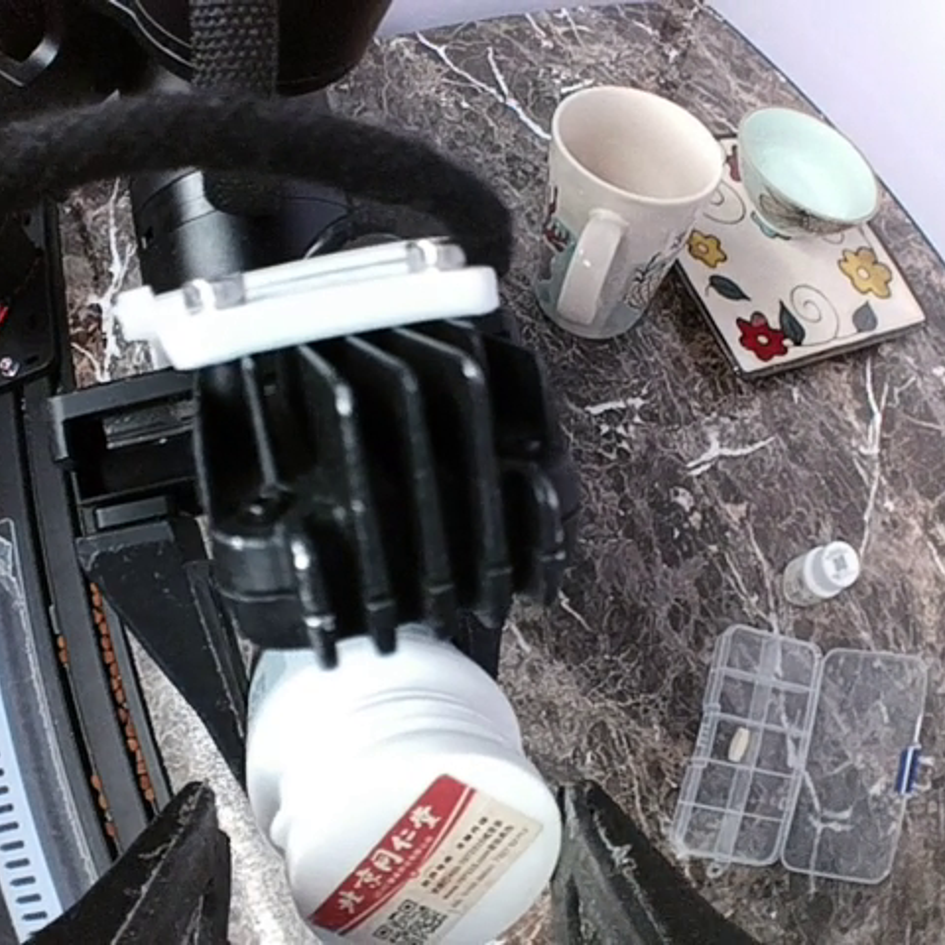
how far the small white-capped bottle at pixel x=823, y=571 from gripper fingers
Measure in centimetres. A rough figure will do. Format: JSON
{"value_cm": 32}
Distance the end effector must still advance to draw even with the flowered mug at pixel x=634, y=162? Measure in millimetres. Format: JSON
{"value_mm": 320}
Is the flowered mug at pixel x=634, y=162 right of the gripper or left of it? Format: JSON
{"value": "right"}
